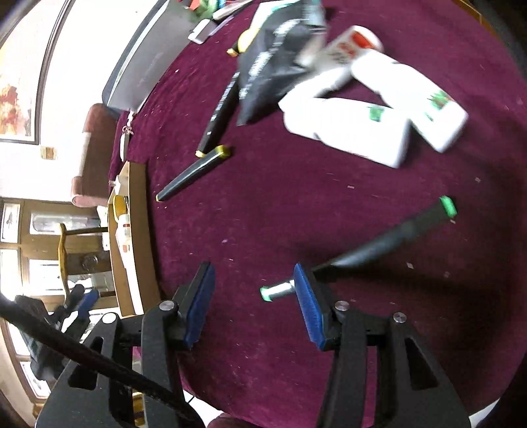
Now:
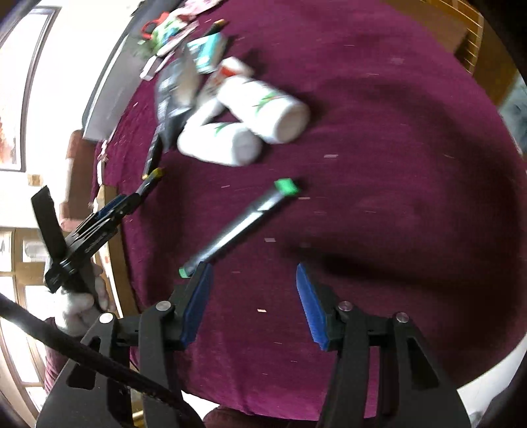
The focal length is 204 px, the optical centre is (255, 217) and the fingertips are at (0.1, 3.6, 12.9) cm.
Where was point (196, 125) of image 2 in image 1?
[308, 95]
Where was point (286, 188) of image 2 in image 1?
[450, 208]
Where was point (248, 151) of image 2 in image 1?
[402, 149]
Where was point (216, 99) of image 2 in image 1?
[346, 70]
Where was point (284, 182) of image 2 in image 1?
[447, 201]
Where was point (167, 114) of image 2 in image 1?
[268, 71]
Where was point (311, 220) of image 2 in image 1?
[457, 248]
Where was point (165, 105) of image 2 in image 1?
[264, 60]
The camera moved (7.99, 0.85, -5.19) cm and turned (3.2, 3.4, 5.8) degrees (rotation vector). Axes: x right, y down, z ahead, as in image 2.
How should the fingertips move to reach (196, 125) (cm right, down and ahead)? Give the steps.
Same point in image 1: (308, 95)
Lens distortion: too large to triangulate
Depth by eye ~ 18.0 cm
Right of the camera ~ -5.8 cm
Down from the camera ~ -9.0 cm
Offset = (right, down, depth) - fingertips = (-5.8, -9.0, 18.0) - (0.1, 3.6, 12.9) = (-5.9, -12.6, 5.1) cm
If I closed now, would that point be between the fingertips? no
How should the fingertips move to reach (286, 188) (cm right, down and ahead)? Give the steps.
Same point in image 1: (450, 208)
Lens distortion: too large to triangulate
Depth by eye ~ 13.4 cm
Right of the camera = (x - centre x) * depth / focal length = (286 - 255) * 13.4 / 204 = 2.0 cm
Down from the camera = (y - centre y) * depth / focal length = (188 - 217) * 13.4 / 204 = -1.9 cm
Offset = (right, down, depth) - fingertips = (2.0, -1.9, 13.4) - (0.1, 3.6, 12.9) = (1.9, -5.5, 0.5) cm
If I closed now, would that point be between the fingertips? no
